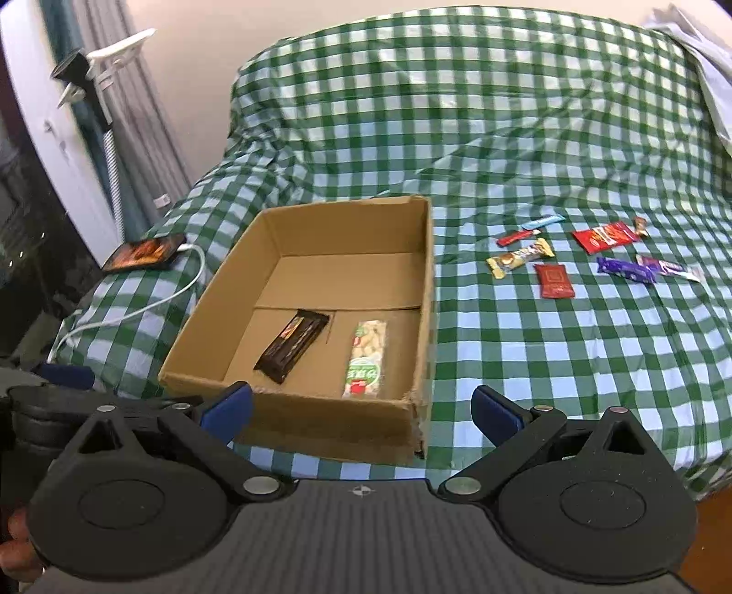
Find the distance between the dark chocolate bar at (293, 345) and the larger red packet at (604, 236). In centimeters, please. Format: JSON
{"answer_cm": 57.8}

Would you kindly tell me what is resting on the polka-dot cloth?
The cloth is checked, not polka-dot; a box and several snack packets are on it.

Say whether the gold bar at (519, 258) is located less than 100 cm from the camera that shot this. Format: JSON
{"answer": true}

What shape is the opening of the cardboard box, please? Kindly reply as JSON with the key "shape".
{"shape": "rectangular"}

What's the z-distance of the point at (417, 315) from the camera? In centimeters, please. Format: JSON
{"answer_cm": 46.2}

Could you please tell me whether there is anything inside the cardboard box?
Yes, two packets.

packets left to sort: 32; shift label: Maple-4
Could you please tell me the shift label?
Maple-4

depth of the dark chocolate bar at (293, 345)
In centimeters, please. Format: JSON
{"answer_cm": 43.8}

